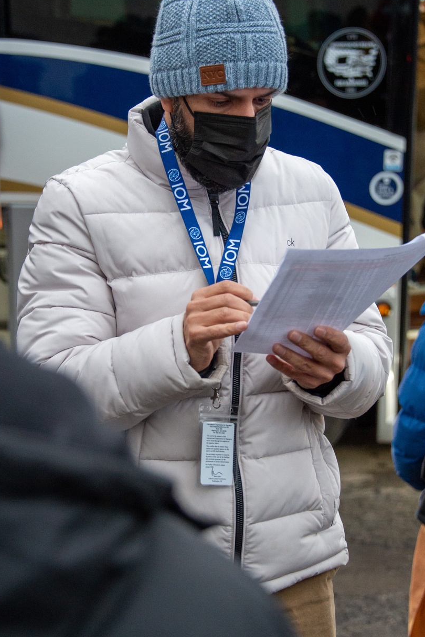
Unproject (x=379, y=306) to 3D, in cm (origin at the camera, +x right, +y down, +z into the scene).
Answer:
(91, -7, 455)

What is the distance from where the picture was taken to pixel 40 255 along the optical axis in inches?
66.8

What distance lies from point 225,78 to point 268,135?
18 centimetres

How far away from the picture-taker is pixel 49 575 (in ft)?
1.67

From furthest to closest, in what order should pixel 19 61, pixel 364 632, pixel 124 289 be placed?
1. pixel 19 61
2. pixel 364 632
3. pixel 124 289

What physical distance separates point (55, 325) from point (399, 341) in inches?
129

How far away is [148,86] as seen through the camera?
14.3 ft

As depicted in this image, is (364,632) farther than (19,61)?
No

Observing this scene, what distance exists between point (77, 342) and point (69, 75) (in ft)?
9.56

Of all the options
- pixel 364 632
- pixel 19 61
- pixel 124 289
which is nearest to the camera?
pixel 124 289

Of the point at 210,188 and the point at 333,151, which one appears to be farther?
the point at 333,151

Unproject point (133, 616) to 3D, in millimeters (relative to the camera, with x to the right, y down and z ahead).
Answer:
(-51, 192, 540)

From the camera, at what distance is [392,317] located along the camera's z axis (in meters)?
4.61

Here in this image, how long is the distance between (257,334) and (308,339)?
0.12 m

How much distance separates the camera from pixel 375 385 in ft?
5.77

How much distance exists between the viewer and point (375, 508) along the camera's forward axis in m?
4.48

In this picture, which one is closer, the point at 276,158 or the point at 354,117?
the point at 276,158

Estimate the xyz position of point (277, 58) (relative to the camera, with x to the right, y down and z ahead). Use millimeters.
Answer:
(139, -551, 1765)

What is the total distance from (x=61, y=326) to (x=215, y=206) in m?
0.42

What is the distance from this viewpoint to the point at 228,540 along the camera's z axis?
1.65 m

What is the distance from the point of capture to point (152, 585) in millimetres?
553

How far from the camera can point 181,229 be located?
5.74 feet

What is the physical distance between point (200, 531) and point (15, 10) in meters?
3.95
